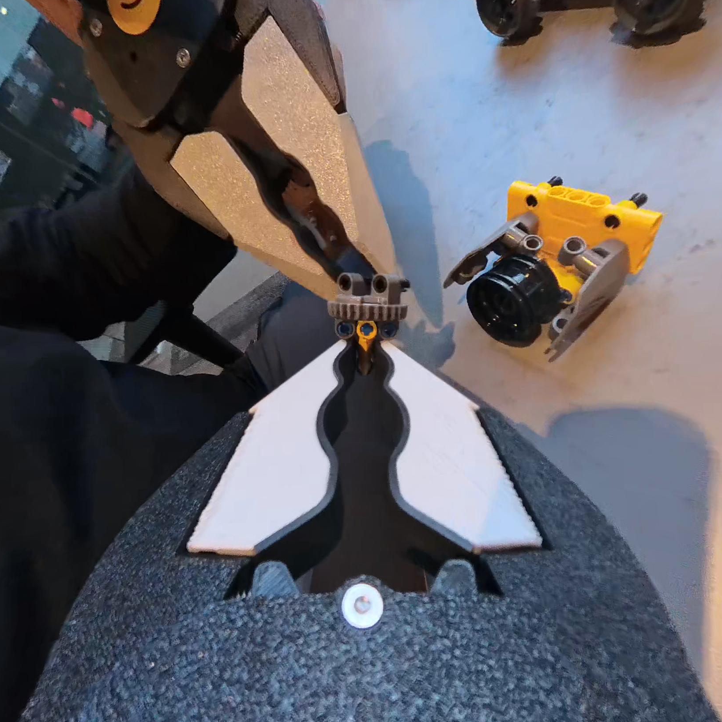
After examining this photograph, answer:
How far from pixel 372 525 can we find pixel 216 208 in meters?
0.160

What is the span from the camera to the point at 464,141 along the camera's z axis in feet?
0.715

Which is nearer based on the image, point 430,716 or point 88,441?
point 430,716

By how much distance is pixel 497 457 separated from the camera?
0.265 ft

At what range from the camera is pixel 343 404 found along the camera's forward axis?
10.8 centimetres

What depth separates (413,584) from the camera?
0.153 metres

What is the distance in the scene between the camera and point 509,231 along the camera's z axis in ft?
0.482

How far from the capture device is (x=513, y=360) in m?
0.158

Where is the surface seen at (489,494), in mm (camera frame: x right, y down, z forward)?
(27, 28, 72)

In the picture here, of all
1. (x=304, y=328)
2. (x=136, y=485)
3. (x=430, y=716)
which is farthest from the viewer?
(x=304, y=328)

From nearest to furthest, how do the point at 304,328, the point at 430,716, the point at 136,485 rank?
the point at 430,716 → the point at 136,485 → the point at 304,328

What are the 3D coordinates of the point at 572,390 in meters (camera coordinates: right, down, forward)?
(0.085, 0.012, 0.140)

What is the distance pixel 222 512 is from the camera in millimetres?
68

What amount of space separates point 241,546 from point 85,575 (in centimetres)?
20.1

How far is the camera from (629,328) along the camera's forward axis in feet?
0.446

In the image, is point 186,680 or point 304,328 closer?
point 186,680

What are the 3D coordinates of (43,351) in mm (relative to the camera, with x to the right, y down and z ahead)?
(-229, -6, 262)

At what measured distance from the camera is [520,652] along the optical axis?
0.147ft

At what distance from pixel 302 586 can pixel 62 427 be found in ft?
0.602

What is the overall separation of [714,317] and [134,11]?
0.236 metres

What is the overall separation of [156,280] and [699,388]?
0.392 m

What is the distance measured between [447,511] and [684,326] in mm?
122

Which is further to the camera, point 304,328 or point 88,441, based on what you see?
point 304,328
